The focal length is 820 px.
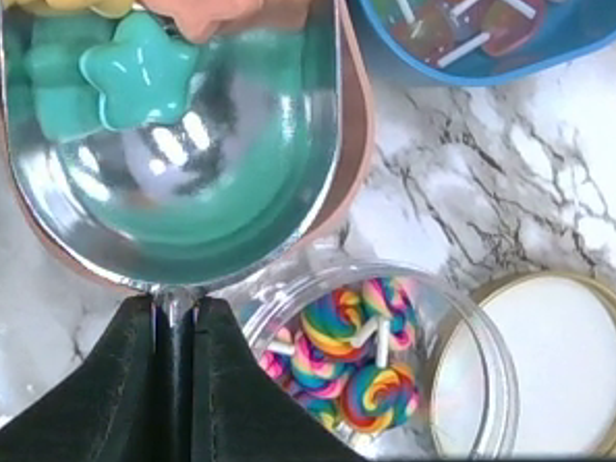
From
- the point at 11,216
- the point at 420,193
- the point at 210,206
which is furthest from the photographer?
the point at 420,193

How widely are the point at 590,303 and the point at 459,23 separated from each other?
0.12m

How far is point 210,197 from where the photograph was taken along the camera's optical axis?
0.15 meters

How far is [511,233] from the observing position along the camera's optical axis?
0.981 ft

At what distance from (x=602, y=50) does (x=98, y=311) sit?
0.652 feet

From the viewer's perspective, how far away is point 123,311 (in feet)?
0.44

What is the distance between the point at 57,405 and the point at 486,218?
0.734ft

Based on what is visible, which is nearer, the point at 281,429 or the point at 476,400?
the point at 281,429

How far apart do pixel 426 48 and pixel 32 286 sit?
0.15m

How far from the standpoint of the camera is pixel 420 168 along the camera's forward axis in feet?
0.94

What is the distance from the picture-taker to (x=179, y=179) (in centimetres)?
14.6

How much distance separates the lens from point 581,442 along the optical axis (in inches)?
12.52

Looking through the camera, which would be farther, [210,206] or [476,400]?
[476,400]

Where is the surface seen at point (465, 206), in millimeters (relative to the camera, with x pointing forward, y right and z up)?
(293, 54, 9)

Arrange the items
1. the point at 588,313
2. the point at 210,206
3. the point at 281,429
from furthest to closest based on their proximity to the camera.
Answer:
1. the point at 588,313
2. the point at 210,206
3. the point at 281,429

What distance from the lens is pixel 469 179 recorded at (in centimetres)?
29.2

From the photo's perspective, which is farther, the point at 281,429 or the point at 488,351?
the point at 488,351

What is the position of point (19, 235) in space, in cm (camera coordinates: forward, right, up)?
(24.9, -9.1, -0.1)

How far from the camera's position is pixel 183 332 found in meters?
0.13

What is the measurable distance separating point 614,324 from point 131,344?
0.795ft

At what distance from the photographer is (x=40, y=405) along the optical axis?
3.67 inches

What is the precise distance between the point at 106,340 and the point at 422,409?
0.636 feet

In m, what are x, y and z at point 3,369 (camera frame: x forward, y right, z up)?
(0.252, -0.097, -0.045)
